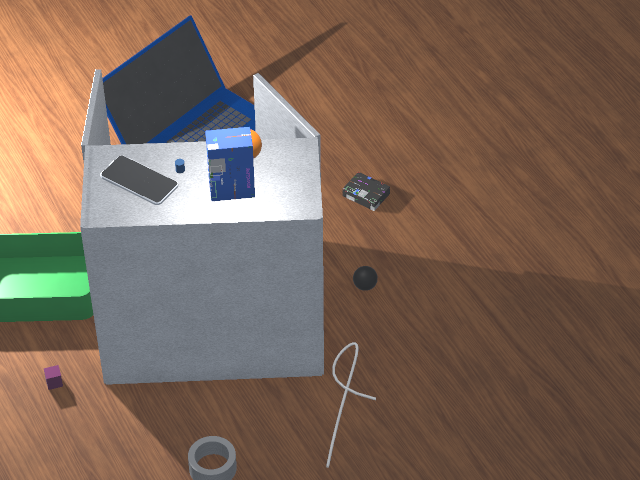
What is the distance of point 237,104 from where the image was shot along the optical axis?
188.78 inches

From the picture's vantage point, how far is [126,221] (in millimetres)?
3799

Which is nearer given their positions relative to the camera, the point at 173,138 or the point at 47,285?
the point at 47,285

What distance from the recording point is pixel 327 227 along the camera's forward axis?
450.6cm

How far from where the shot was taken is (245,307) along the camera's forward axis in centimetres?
399.6

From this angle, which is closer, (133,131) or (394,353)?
(394,353)

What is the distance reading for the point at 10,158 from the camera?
467.9cm

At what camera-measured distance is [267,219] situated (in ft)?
12.467

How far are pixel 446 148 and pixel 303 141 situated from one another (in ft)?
2.691

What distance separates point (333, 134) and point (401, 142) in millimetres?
179

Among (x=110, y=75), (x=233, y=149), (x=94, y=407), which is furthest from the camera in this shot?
(x=110, y=75)

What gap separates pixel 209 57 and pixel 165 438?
3.885 ft

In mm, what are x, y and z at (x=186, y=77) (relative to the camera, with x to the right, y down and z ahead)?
(-350, -427, 4754)

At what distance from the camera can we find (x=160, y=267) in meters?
3.887

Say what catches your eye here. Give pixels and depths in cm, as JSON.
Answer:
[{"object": "ball", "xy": [365, 278], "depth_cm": 432.0}]

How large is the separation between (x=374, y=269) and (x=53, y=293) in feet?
2.552

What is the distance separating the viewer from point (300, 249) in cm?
386.6

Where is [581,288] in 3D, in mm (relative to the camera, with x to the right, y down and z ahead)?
(630, 117, 4363)
